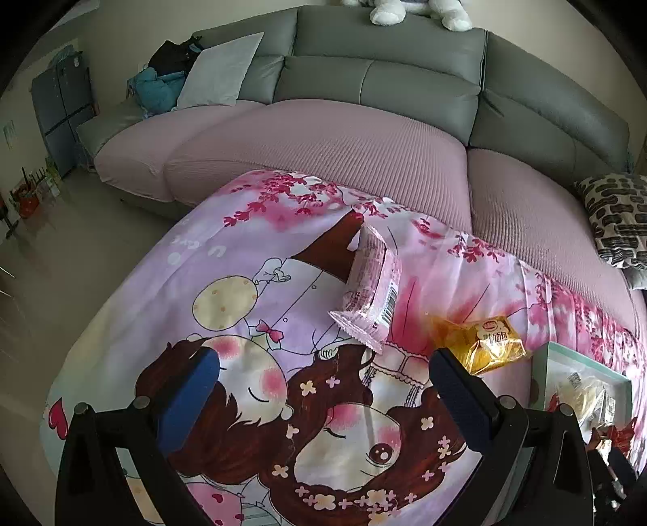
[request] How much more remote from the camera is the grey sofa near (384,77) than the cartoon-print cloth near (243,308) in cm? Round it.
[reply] 40 cm.
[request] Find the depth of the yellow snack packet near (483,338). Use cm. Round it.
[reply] 17 cm.
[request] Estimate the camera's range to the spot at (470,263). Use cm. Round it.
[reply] 27 cm.
